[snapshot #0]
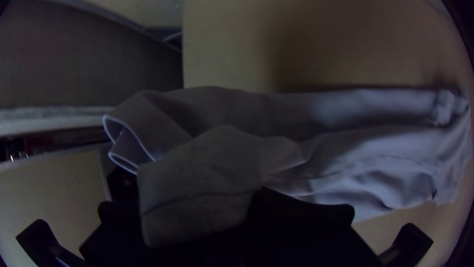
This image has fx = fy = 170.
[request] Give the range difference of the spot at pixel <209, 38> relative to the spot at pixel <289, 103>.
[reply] 0.070 m
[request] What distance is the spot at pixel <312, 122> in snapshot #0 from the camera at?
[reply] 0.153 m
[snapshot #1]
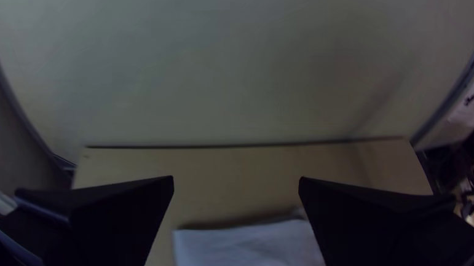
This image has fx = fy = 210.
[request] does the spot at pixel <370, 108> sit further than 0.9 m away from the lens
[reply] no
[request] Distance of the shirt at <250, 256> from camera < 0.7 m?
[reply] yes
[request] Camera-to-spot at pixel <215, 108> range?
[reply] 0.477 m
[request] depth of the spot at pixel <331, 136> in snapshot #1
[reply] 0.633 m
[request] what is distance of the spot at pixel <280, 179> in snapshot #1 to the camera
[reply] 0.540 m
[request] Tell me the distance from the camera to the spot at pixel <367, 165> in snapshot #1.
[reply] 0.625 m
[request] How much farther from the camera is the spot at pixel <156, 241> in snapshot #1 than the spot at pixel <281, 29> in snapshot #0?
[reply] 0.195 m
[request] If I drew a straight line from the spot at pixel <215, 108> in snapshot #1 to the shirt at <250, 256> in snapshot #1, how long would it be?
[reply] 0.335 m
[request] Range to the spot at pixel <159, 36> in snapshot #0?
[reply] 0.372 m
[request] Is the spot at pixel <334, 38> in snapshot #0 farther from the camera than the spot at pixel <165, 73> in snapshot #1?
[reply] no
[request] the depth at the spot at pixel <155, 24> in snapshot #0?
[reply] 0.330 m
